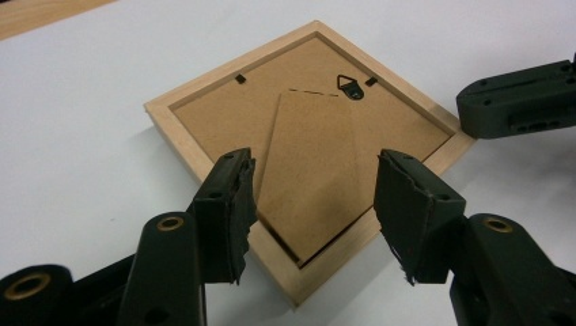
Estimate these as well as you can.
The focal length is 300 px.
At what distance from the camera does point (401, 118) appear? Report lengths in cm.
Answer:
15.3 cm
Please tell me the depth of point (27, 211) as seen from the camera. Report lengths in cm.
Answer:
15.1 cm
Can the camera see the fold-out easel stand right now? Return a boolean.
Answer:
true
